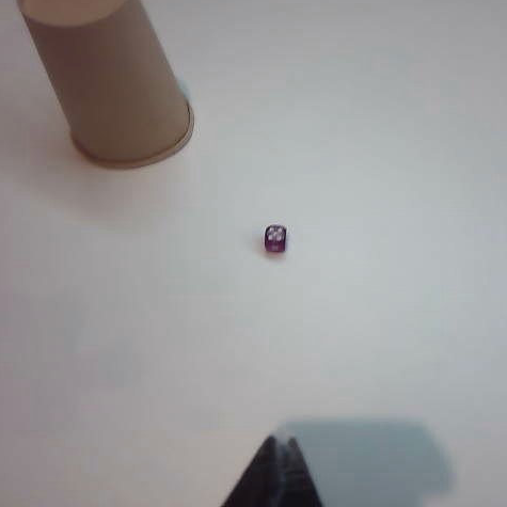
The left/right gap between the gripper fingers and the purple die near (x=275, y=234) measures 2 centimeters to the left.
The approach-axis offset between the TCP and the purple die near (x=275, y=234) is 18 centimeters.
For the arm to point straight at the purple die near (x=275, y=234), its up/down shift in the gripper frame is 5 centimeters down.
